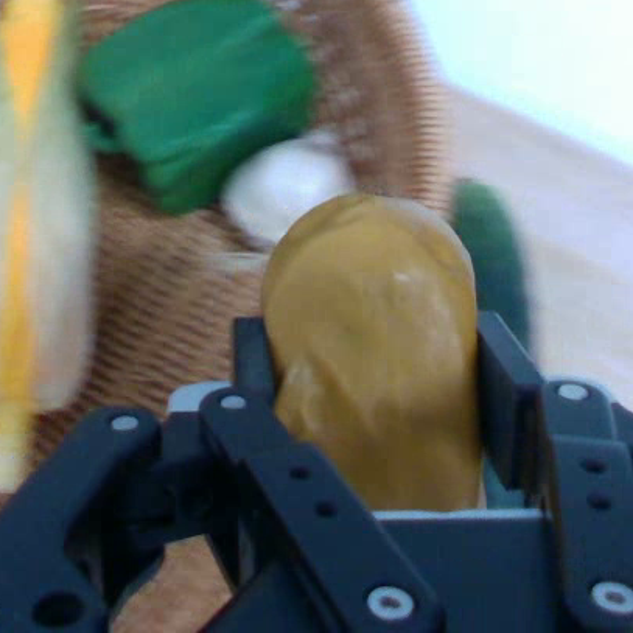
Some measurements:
Could you tell me whether the green pepper at [201, 84] would fit into a gap 10 centimetres wide?

yes

